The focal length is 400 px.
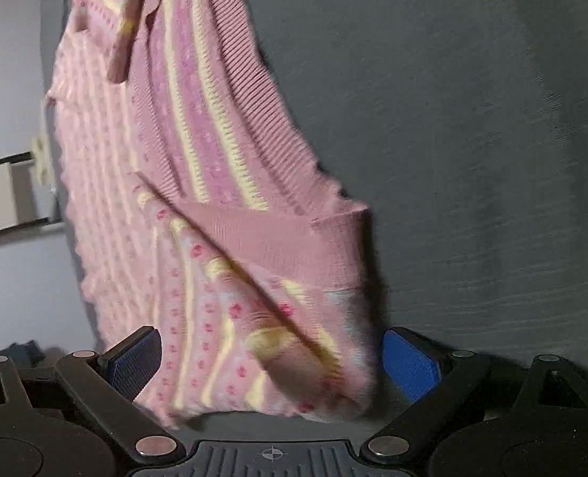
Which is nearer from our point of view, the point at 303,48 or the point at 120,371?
the point at 120,371

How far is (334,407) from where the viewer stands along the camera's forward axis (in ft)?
0.503

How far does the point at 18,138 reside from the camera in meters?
1.500

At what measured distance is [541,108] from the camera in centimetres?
7.9

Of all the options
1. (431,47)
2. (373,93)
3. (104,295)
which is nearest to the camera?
(431,47)

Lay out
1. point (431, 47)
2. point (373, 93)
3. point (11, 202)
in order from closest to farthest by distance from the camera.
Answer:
point (431, 47)
point (373, 93)
point (11, 202)

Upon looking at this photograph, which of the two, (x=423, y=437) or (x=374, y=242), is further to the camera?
(x=374, y=242)

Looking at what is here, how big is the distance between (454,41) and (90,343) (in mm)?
1782

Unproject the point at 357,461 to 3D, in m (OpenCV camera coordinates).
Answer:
(0.011, 0.037, 0.059)

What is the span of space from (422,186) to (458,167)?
14mm

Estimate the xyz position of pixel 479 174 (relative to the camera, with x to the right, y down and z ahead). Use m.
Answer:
(0.049, -0.017, 0.097)

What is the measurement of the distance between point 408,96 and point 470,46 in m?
0.025

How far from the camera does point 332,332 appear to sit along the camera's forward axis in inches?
5.92

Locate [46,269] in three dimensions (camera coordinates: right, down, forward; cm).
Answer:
(-106.6, 14.0, 148.6)

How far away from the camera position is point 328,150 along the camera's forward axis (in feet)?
0.455

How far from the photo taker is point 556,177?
0.080m

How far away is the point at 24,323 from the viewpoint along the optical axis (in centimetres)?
137.5

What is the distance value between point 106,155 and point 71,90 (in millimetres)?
163

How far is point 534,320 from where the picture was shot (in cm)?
9.1

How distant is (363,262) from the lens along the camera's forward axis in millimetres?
139

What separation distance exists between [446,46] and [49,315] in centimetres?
177.7

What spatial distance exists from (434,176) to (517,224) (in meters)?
0.028

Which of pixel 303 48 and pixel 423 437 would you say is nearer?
pixel 423 437
